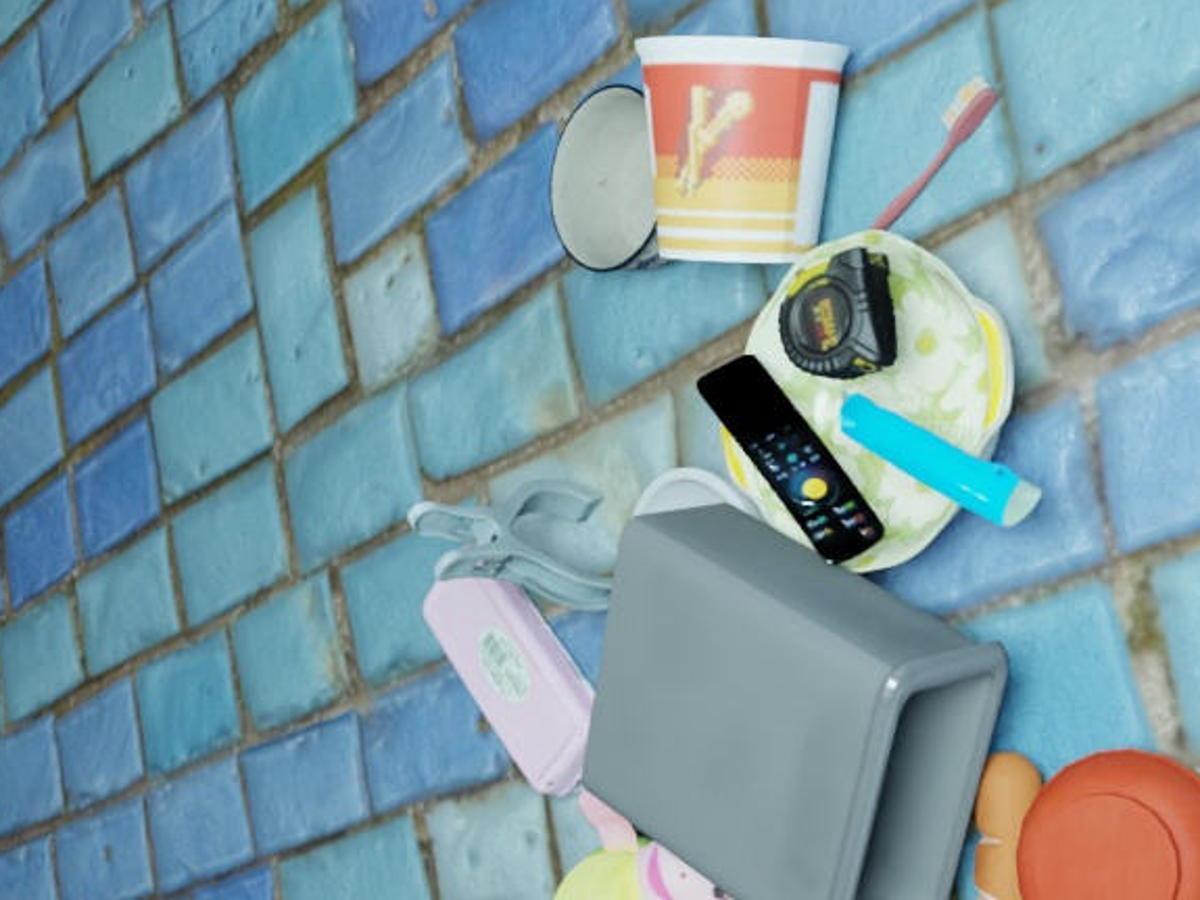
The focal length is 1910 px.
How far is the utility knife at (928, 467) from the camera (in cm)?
102.4
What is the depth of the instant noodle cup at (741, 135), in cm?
113.1
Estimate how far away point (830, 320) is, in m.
1.033
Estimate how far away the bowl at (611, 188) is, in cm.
122.7
